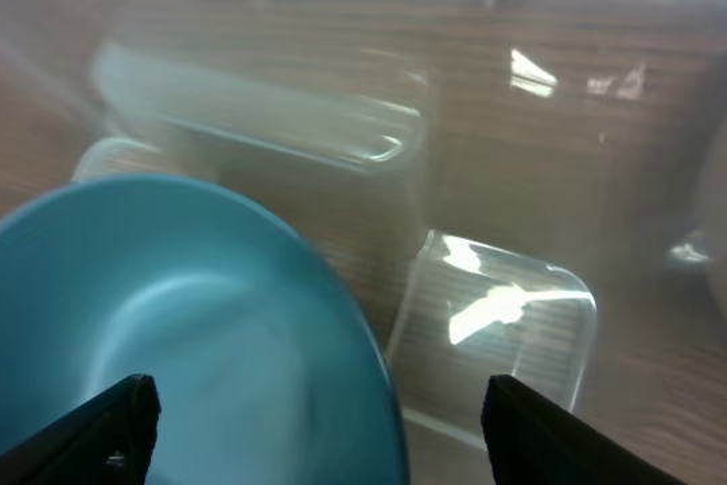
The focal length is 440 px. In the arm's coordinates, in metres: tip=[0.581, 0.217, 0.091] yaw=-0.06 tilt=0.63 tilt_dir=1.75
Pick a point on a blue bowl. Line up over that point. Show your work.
Blue bowl: at (112, 237)
Where the gripper would land: (352, 363)
Error right in the picture ≈ -0.080 m
Error up in the picture ≈ 0.046 m
Picture right, in the arm's axes = (cos(yaw), sin(yaw)) = (cos(-0.06), sin(-0.06)) = (0.998, -0.060)
Picture up, in the arm's axes = (-sin(yaw), cos(yaw)) = (0.060, 0.998)
Move = error right · picture right + error up · picture up = -0.080 · (0.998, -0.060) + 0.046 · (0.060, 0.998) = (-0.077, 0.051) m
Target = tip + move = (0.581, 0.217) + (-0.077, 0.051) = (0.504, 0.268) m
Distance to move = √((-0.077)² + 0.051²) = 0.092 m
Lined up to begin with (within 0.02 m)? 0.092 ≥ 0.02, so no
